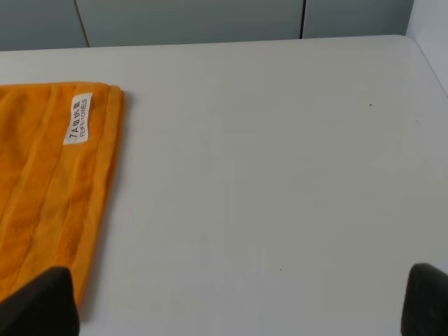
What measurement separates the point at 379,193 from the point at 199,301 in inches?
8.59

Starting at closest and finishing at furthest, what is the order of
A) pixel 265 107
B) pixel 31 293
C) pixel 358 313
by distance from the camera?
1. pixel 31 293
2. pixel 358 313
3. pixel 265 107

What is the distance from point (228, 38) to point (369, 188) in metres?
0.357

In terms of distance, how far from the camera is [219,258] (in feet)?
1.316

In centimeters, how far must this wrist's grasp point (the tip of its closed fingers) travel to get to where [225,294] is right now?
27.3

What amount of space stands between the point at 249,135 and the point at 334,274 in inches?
7.35

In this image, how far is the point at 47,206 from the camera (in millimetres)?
432

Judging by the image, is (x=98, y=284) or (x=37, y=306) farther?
(x=98, y=284)

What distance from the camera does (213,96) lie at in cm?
54.1

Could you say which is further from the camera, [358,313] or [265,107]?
[265,107]

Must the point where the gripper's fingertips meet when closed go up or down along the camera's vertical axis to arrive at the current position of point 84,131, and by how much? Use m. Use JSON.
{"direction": "up", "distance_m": 0.072}

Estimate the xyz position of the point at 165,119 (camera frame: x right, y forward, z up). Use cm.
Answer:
(-7.3, 51.4, 5.9)

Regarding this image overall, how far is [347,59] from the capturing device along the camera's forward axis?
1.934 feet

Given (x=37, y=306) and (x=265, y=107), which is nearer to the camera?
(x=37, y=306)

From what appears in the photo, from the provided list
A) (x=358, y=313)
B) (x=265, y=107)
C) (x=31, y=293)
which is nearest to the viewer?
(x=31, y=293)

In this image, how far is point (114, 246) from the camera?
0.408 metres

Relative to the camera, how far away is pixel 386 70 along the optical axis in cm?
57.6

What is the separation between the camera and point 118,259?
0.400 meters

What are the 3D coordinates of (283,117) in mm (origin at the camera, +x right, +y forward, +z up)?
(71, 519, 63)

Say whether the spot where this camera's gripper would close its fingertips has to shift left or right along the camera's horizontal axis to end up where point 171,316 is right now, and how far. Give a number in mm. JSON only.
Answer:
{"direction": "left", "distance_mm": 49}

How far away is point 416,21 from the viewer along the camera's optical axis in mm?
630

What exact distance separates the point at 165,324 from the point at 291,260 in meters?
0.128

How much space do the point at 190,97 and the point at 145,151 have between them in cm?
10.1

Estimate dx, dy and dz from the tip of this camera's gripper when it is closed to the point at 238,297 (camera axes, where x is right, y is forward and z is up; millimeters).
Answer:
(9, 258, -84)

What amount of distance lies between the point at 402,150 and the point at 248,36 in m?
0.316

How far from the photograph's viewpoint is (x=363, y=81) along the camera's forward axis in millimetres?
561

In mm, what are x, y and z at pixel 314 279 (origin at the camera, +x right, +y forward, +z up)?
(81, 391, -101)
